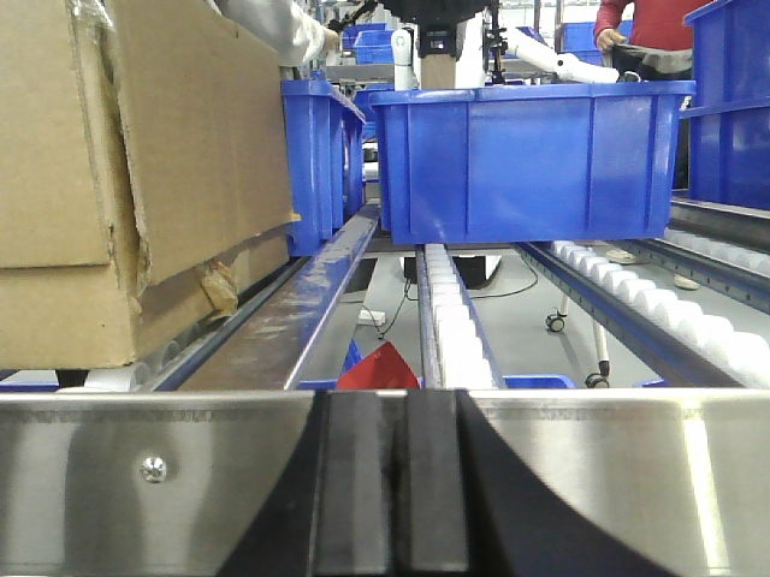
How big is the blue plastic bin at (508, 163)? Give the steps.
True span ≈ 32.8 cm
Edge pixels: (380, 167), (674, 159)
Apparent span = √((674 − 380)² + (167 − 159)²) = 294 px
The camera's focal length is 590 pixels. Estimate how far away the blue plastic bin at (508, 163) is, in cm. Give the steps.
Distance from the camera = focal length × true span ÷ apparent span = 590 × 32.8 ÷ 294 = 65.8 cm
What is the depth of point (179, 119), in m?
0.333
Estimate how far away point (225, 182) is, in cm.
40.4
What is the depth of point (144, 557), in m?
0.197
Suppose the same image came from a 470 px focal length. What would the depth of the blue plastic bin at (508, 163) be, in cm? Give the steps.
Distance from the camera = focal length × true span ÷ apparent span = 470 × 32.8 ÷ 294 = 52.4 cm
